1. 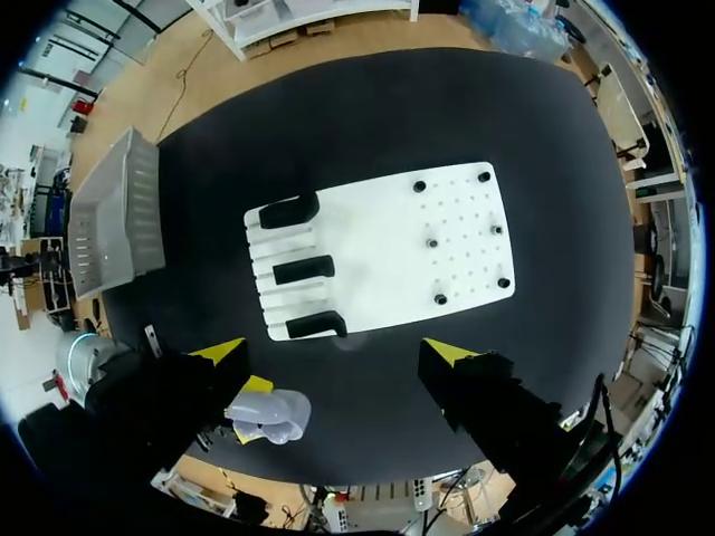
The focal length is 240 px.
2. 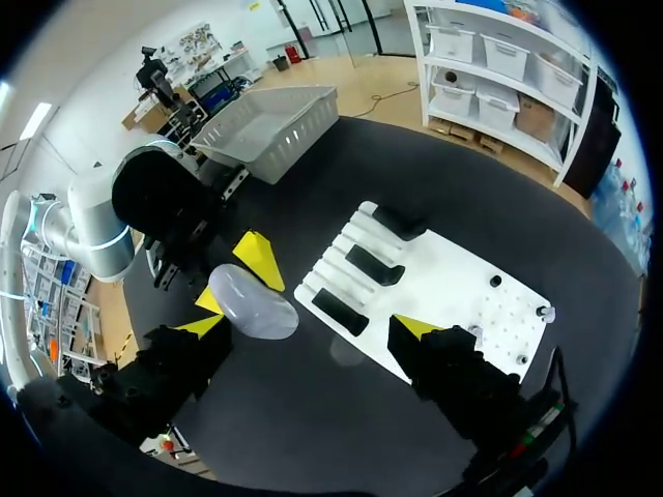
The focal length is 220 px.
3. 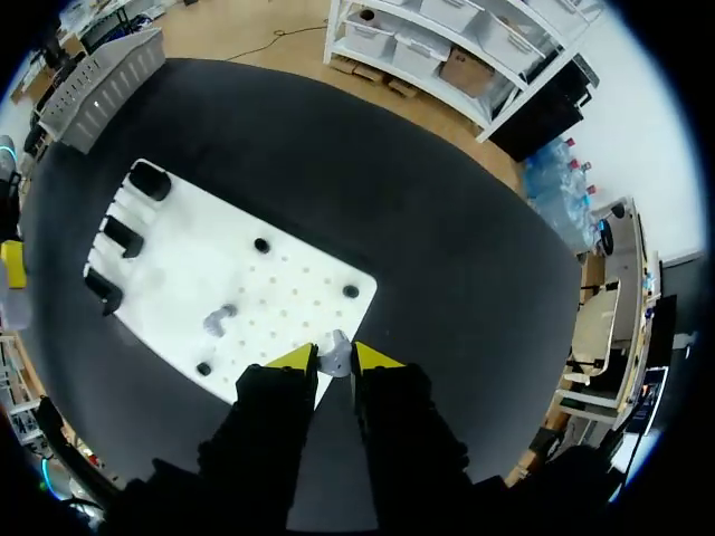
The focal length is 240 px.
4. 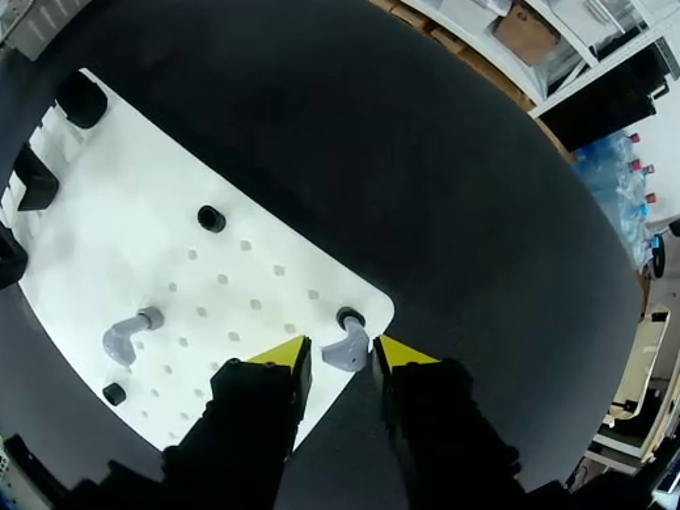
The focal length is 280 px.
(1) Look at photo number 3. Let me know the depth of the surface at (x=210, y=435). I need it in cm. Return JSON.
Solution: {"answer_cm": 15.8}
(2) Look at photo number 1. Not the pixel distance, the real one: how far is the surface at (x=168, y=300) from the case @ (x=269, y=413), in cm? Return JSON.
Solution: {"answer_cm": 30.4}
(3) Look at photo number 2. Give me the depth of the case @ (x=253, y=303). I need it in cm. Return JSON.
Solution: {"answer_cm": 10.8}
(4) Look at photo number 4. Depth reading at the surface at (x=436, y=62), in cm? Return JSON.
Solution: {"answer_cm": 15.9}
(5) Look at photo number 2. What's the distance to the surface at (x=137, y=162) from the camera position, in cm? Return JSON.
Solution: {"answer_cm": 11.0}
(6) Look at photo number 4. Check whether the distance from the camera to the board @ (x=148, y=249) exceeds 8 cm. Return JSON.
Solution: {"answer": true}
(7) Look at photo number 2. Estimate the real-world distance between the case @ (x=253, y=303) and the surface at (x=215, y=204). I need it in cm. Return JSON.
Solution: {"answer_cm": 10.1}
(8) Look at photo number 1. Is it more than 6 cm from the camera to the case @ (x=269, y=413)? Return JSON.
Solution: {"answer": true}
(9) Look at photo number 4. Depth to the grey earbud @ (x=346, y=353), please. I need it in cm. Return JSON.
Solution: {"answer_cm": 9.4}
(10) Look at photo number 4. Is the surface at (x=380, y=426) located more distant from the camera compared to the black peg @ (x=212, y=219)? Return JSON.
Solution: {"answer": true}
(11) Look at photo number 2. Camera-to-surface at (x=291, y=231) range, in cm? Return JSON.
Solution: {"answer_cm": 31.6}
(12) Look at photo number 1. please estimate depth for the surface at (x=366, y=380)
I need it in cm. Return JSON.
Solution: {"answer_cm": 26.0}
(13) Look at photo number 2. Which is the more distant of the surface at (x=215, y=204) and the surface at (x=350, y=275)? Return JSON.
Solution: {"answer": "surface at (x=350, y=275)"}
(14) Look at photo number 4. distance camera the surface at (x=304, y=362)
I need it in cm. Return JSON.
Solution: {"answer_cm": 9.1}
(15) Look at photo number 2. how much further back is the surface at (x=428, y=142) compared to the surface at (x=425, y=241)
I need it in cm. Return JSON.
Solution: {"answer_cm": 7.7}
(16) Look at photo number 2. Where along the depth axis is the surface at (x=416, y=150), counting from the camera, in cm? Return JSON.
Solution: {"answer_cm": 31.1}
